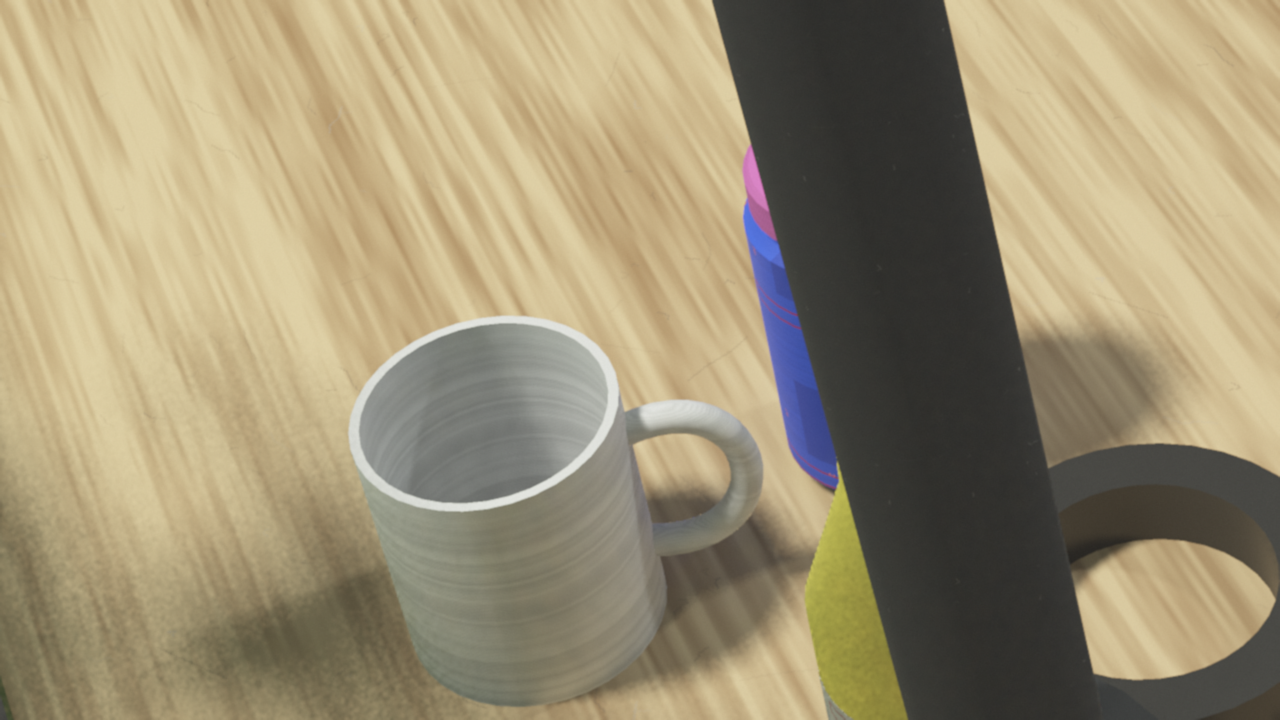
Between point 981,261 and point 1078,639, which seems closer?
point 981,261

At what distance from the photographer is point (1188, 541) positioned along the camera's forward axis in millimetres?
1074

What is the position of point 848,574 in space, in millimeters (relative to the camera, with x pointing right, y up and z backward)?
(51, -52, -868)

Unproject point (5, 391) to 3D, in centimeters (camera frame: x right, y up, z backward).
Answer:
(-21.5, -1.1, -121.5)

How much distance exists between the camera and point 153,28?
53.14 inches

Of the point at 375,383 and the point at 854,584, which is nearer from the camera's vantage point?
the point at 854,584

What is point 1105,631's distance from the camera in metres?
1.05

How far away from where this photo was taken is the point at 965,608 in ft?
2.34

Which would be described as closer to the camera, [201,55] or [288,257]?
[288,257]

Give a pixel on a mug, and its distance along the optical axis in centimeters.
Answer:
(546, 549), 102.9 centimeters

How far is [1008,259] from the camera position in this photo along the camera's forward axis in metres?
1.18

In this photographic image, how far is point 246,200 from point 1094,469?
35.0 centimetres

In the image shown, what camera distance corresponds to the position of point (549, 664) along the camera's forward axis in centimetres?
106.0

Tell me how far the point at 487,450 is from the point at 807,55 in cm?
48.9

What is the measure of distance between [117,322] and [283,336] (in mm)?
63

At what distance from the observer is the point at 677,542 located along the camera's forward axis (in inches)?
42.46

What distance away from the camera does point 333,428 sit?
46.22 inches
